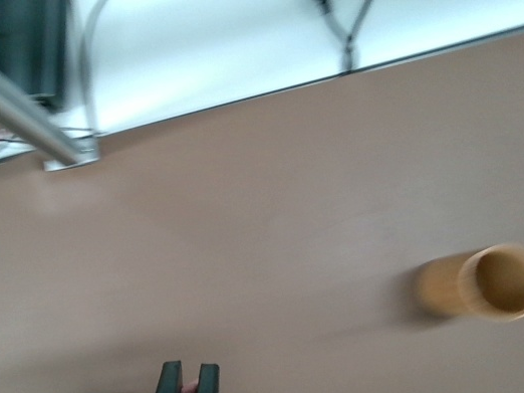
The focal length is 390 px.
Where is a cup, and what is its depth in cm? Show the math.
Location: (489, 283)
Edge pixels: (475, 251), (475, 315)
Span in the image = 315 − 251 = 64 px
Real span ≈ 7.0 cm
Depth = focal length × real span / span in the image = 390 × 7.0 / 64 = 42.7 cm
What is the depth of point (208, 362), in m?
0.571
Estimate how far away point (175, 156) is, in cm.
60.8
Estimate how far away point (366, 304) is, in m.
0.552
